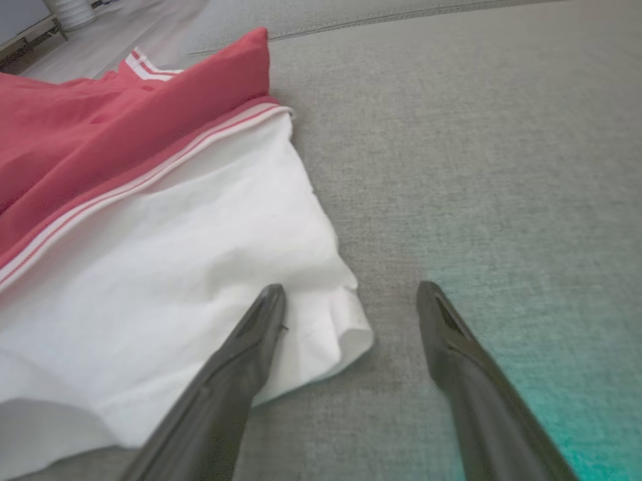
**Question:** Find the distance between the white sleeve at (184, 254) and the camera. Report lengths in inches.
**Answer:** 4.6in

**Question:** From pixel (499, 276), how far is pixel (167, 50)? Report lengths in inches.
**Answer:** 80.2in

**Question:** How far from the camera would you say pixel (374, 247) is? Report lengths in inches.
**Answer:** 4.2in

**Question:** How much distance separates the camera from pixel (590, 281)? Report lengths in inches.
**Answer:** 3.4in

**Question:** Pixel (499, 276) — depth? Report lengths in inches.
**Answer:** 3.6in

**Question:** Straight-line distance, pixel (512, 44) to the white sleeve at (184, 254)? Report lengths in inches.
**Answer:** 8.2in

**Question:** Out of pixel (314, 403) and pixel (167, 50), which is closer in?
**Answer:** Pixel (314, 403)

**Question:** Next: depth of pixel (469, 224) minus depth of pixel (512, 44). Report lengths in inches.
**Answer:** -3.2in

